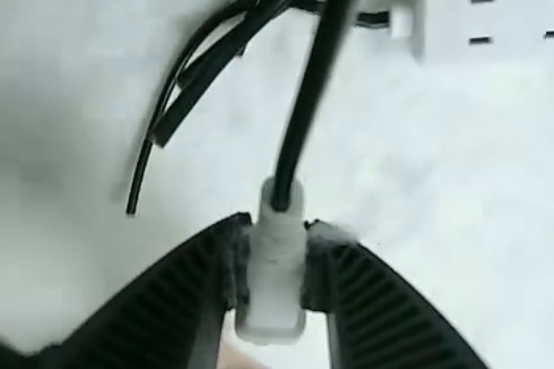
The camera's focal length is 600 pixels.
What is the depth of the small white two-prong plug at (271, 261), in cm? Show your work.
True size ≈ 1.2 cm
Endpoints: (247, 259), (305, 265)
Apparent size = sqrt((305 - 247)^2 + (265 - 259)^2) = 58 px
Distance from the camera = focal length * true size / apparent size = 600 * 1.2 / 58 = 12.4 cm
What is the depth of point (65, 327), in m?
0.244
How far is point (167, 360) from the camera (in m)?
0.091
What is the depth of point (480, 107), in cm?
20.4
